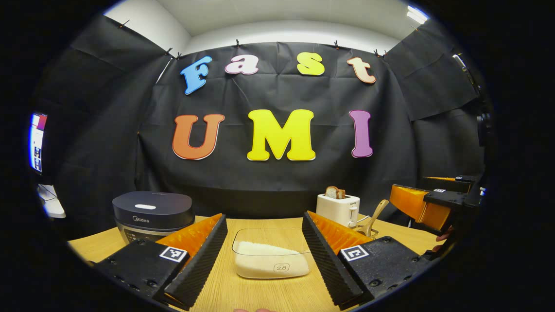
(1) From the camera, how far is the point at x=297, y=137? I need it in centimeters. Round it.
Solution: Maybe 74 cm.
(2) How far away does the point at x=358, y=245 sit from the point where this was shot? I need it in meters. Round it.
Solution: 0.07 m from the camera.
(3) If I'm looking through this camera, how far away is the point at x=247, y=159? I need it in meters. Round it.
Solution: Somewhere near 0.74 m.
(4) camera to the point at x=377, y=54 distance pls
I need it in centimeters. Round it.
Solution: Somewhere near 70 cm.
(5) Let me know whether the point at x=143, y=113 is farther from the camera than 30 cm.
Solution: Yes
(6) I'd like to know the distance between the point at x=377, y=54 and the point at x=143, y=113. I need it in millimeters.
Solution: Looks like 1704 mm.
